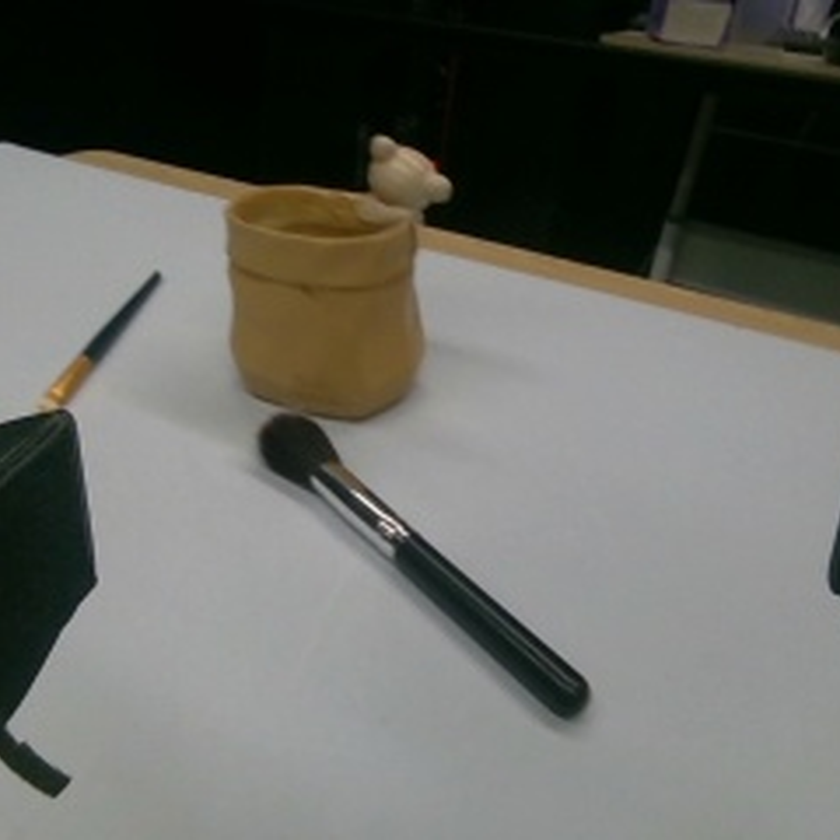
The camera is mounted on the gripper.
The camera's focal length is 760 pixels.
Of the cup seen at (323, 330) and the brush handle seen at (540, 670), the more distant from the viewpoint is the cup.
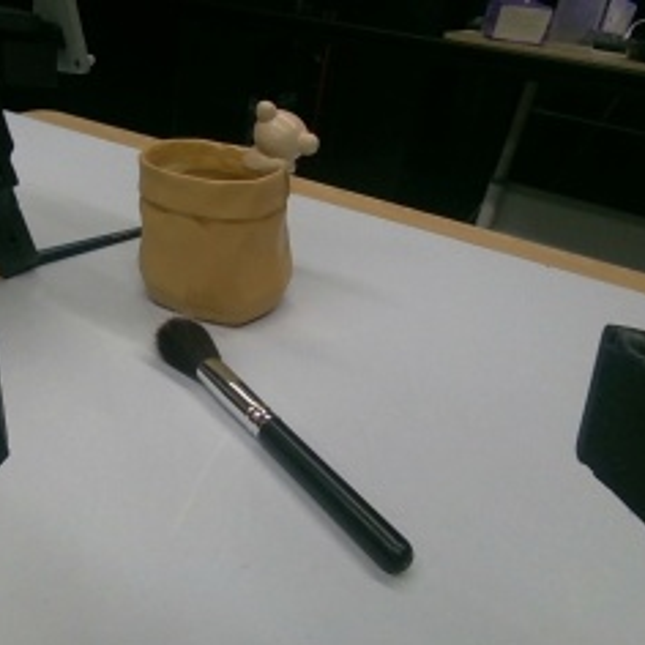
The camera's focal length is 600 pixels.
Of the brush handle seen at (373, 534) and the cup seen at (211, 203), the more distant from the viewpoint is the cup.
